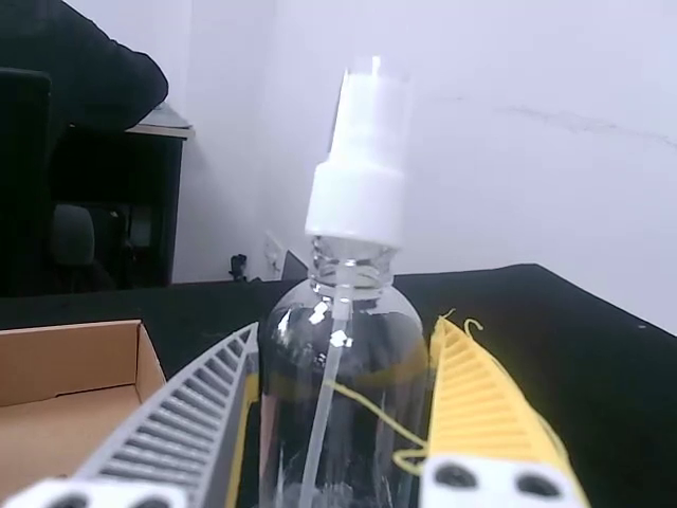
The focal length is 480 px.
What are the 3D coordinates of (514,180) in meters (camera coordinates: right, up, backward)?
(0.310, 0.111, -0.788)

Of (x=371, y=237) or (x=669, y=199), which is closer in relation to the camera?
(x=371, y=237)

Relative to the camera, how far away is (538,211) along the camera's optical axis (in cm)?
75.6

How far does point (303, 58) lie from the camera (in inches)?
53.22

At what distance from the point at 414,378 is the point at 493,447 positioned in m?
0.032

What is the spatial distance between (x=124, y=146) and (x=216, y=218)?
0.401 m

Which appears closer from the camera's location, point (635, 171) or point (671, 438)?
point (671, 438)

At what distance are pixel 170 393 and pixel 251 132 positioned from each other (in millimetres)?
1613

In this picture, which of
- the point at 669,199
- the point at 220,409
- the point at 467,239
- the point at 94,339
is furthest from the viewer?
the point at 467,239

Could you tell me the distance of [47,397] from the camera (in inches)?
12.16

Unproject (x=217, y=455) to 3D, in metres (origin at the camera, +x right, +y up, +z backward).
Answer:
(-0.019, -0.037, -0.086)

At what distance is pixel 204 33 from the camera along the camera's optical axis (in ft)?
4.982

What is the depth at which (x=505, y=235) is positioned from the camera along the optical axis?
31.94 inches

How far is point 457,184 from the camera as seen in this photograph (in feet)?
2.906

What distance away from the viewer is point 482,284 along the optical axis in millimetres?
685

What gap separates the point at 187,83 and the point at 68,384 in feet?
4.650

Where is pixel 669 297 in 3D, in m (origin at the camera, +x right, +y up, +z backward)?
(0.441, -0.064, -0.617)

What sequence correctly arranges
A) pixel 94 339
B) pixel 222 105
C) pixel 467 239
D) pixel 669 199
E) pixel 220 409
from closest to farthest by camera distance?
pixel 220 409
pixel 94 339
pixel 669 199
pixel 467 239
pixel 222 105

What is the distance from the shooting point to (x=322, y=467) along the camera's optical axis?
0.113 metres

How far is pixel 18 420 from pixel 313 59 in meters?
1.193

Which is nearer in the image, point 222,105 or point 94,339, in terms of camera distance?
point 94,339

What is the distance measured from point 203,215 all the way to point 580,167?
1290 mm

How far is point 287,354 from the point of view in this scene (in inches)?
4.48
